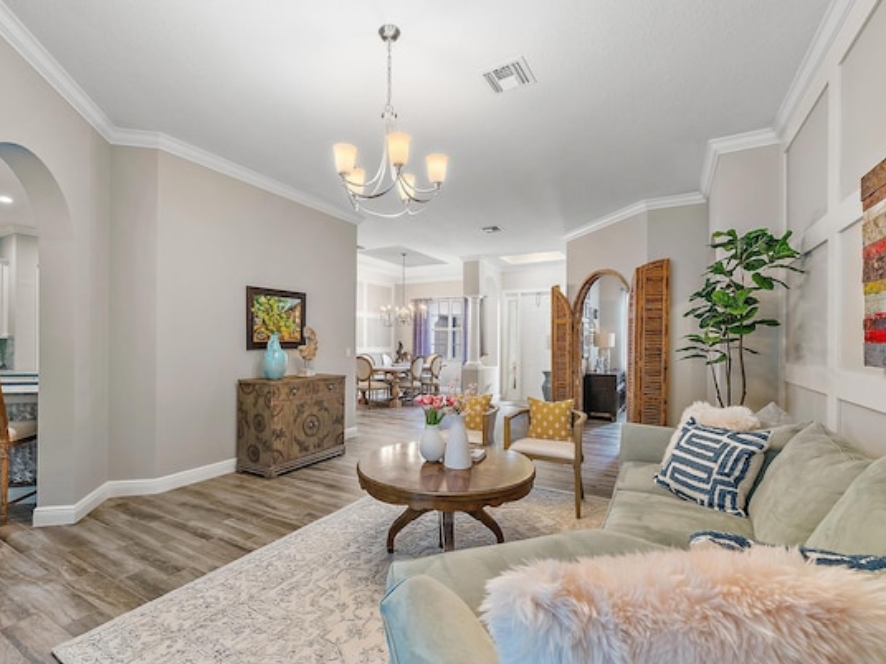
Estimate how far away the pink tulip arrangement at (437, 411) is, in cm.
253.9
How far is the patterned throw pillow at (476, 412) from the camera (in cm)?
385.9
